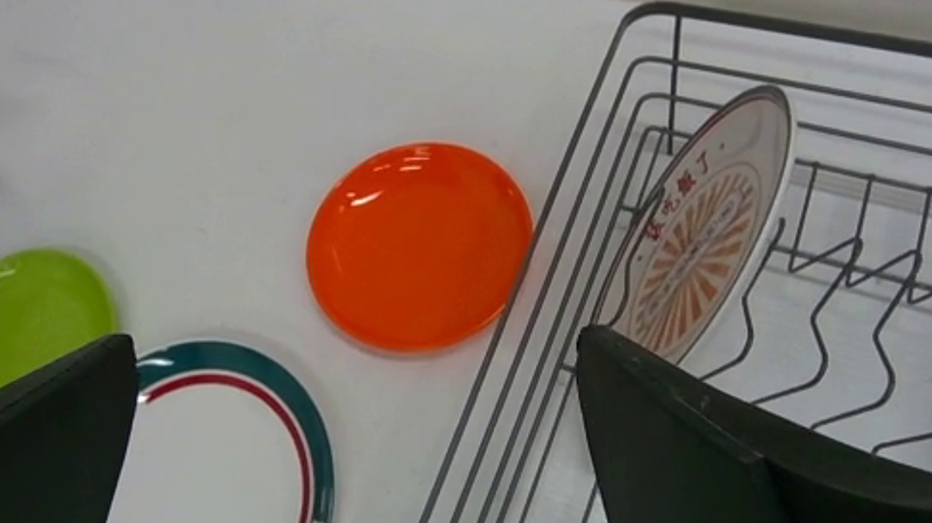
Which direction and how far sideways to align the fingertips with the dish rack @ column 854, row 333, in cm? Use a full sentence. The lateral move that lines the hand up with the dish rack @ column 854, row 333 is 27 cm right.
Give the along-axis distance from the fingertip plane to the dish rack @ column 854, row 333. [cm] Use a full sentence. Along the tool axis, the dish rack @ column 854, row 333 sits beyond the tool tip by 15 cm.
